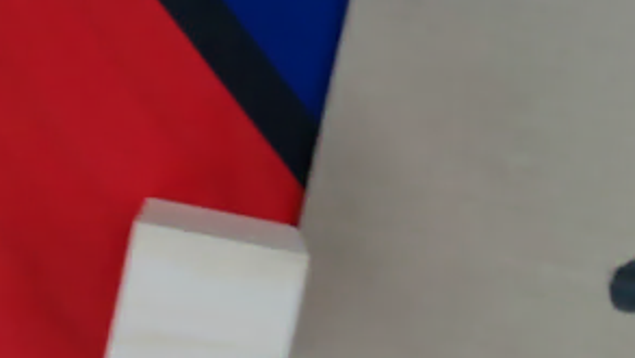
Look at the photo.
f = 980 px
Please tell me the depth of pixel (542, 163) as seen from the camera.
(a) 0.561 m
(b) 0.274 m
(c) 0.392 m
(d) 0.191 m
c
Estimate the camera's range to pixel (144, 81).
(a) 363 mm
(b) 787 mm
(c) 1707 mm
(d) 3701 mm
a
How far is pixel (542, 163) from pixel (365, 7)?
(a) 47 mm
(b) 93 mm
b
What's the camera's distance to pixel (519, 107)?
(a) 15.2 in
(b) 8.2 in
a
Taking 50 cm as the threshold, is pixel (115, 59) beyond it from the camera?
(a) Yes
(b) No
b
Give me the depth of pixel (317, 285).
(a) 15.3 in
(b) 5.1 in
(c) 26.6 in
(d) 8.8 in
a
